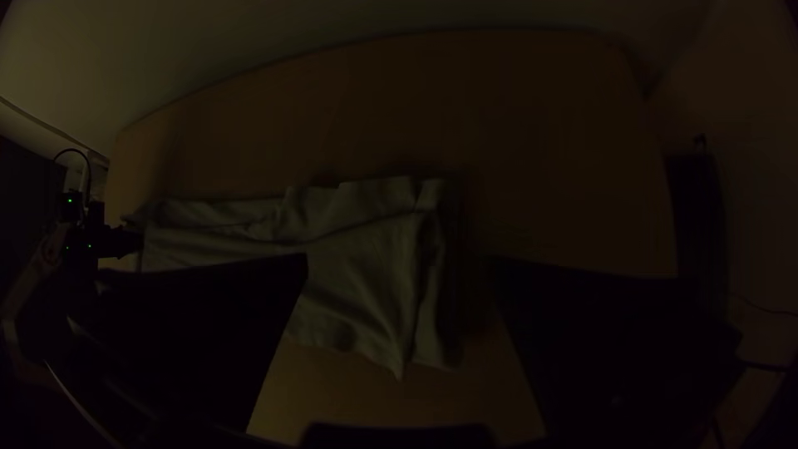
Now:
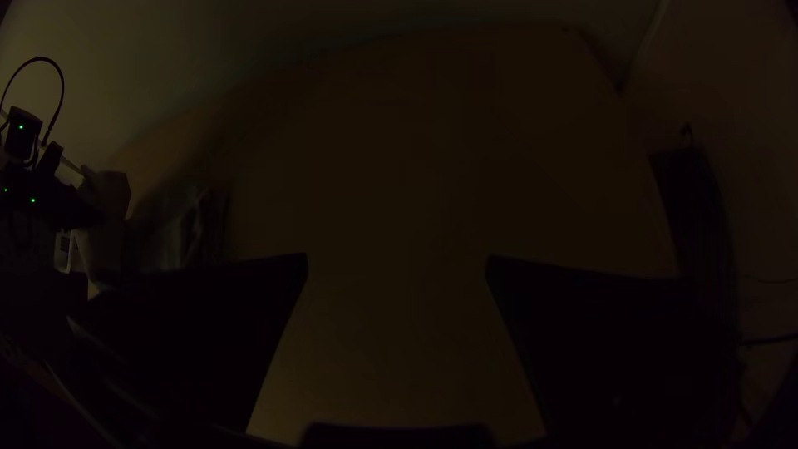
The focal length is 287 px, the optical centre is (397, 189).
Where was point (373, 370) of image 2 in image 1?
[406, 375]
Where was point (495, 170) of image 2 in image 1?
[535, 195]
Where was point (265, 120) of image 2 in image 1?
[293, 111]
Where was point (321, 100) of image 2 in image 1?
[356, 95]
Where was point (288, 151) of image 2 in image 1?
[320, 151]
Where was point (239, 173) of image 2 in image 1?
[266, 169]
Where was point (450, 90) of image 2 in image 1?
[496, 101]
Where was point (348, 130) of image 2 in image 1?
[388, 135]
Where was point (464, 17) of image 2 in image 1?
[509, 13]
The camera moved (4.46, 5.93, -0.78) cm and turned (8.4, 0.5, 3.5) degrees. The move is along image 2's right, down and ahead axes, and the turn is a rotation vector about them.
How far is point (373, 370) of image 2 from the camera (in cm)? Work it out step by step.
In image 1: (406, 375)
Lens distortion: too large to triangulate
Depth by eye ≈ 23.8 cm
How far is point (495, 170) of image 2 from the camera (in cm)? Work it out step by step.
In image 1: (535, 195)
Lens distortion: too large to triangulate
Depth by eye ≈ 29.0 cm
